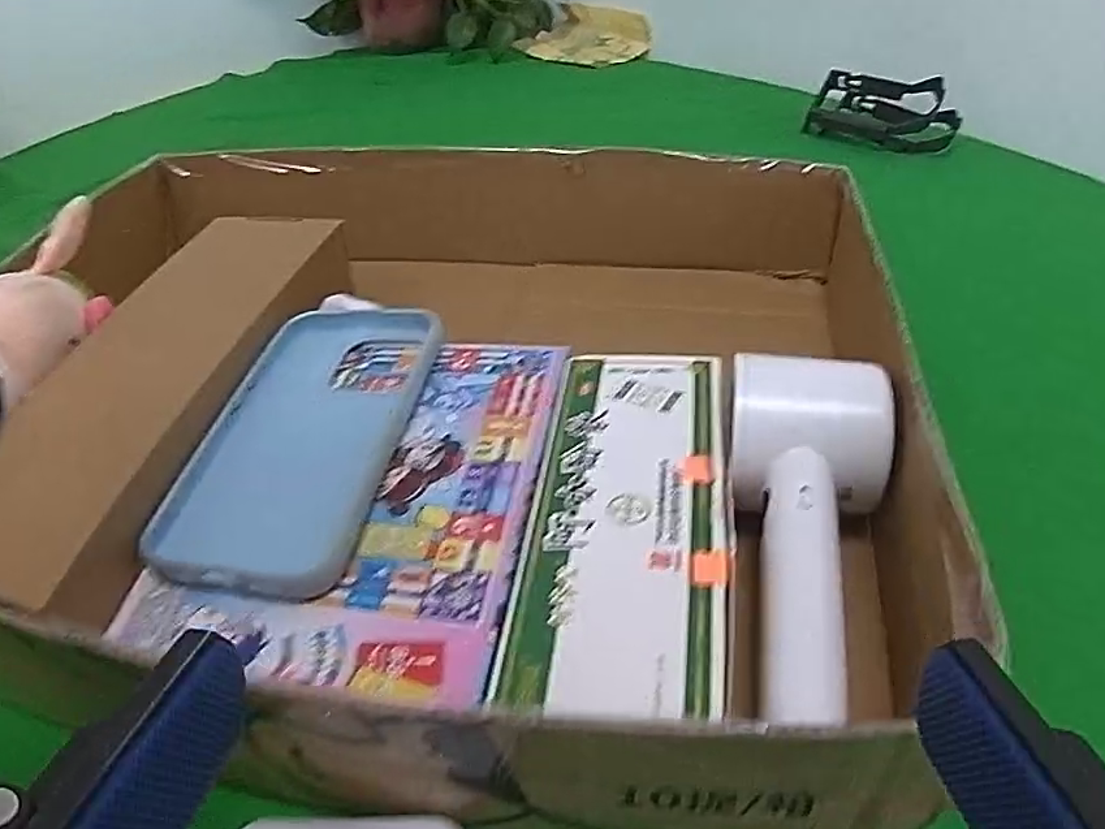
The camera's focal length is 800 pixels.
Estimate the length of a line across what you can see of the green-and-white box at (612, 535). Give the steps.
True size ≈ 5.9 cm
Edges: (530, 531), (731, 541)
Apparent size = √((731 - 530)² + (541 - 531)²) = 201 px
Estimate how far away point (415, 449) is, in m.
0.270
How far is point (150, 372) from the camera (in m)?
0.278
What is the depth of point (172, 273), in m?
0.341
